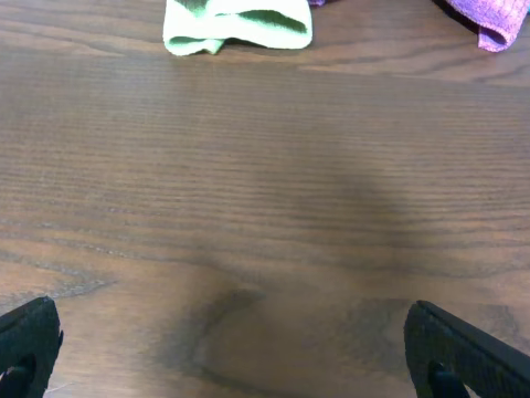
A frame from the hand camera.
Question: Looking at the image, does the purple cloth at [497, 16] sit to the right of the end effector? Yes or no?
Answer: yes

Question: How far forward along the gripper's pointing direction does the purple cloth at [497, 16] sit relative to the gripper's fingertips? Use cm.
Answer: 25.6

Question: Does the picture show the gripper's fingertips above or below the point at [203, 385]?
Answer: above

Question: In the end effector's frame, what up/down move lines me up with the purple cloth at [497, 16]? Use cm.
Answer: up 8.6

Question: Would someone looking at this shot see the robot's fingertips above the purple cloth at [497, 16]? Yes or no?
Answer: no

